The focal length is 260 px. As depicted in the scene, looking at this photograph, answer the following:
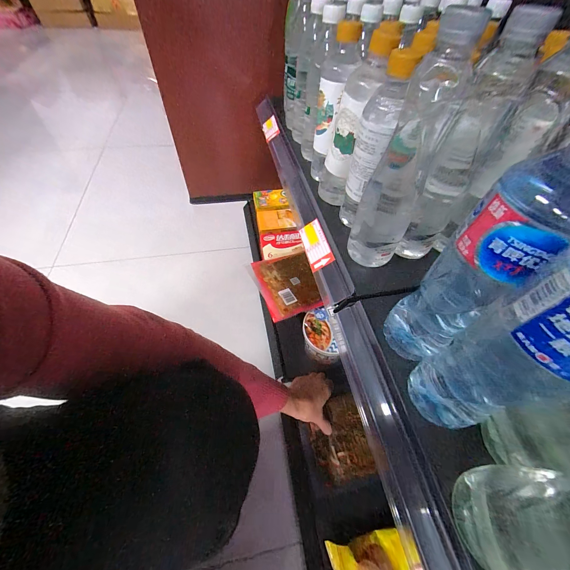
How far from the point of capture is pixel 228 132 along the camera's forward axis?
33.58 inches

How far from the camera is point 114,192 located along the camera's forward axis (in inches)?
47.68

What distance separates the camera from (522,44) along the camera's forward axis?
20.5cm

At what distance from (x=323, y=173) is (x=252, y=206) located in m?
0.448

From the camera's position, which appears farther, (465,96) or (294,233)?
(294,233)

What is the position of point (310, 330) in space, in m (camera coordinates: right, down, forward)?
(0.053, 0.094, 0.535)

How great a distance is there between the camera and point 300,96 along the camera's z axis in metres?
0.499

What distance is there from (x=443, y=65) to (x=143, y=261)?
88.0cm

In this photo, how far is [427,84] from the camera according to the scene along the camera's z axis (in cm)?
21.6

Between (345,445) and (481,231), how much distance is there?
19.10 inches

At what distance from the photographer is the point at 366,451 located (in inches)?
19.38

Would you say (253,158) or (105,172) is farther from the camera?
(105,172)

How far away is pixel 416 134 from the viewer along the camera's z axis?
263mm

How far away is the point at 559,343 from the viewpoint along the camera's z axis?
123 millimetres

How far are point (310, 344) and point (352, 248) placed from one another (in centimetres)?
22.6

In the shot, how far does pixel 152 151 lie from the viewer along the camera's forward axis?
1212 millimetres

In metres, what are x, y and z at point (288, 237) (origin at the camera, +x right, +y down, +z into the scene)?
(0.009, -0.135, 0.741)

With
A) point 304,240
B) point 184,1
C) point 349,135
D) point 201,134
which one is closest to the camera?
point 349,135

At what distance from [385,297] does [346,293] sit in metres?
0.049

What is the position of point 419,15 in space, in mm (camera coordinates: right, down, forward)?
(206, -410, 396)

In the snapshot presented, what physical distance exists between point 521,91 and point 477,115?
3.8 cm

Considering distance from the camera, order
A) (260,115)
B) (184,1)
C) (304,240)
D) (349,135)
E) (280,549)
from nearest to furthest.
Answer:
(349,135), (304,240), (280,549), (184,1), (260,115)

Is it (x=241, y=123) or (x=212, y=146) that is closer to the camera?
(x=241, y=123)
